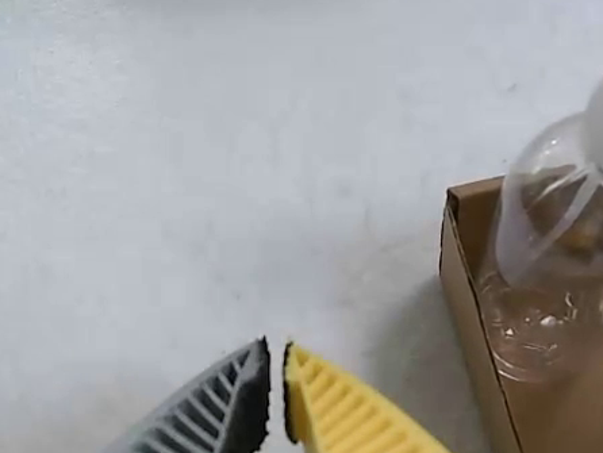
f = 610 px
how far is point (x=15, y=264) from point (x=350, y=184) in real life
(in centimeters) 15.0 centimeters.
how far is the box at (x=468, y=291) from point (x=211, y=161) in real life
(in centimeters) 14.9 centimeters.
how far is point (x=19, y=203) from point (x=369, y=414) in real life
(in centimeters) 23.3 centimeters.
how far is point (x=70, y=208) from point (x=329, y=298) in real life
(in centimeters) 13.0 centimeters.
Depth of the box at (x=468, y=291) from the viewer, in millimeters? 170 millimeters.
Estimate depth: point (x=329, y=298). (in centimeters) 23.1 centimeters.
